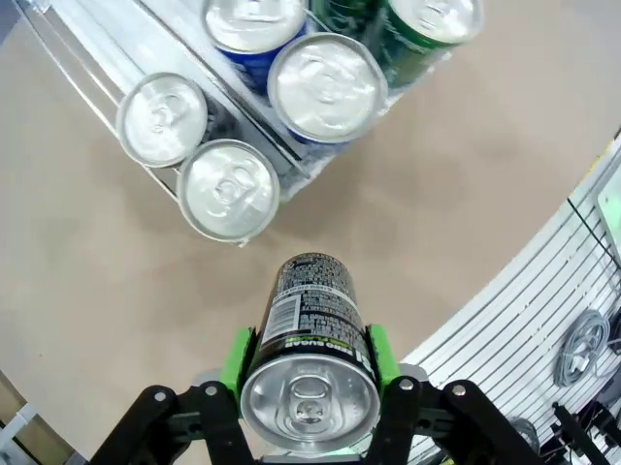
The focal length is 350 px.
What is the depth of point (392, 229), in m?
0.305
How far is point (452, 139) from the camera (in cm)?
29.0
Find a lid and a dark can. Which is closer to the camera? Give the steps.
Lid: pixel (227, 183), depth ≈ 17.2 cm
Dark can: pixel (309, 399), depth ≈ 10.7 cm
Depths: 10.7 < 17.2
Answer: dark can
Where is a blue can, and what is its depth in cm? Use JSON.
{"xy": [248, 31], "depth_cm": 14.2}
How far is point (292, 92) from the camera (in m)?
0.147
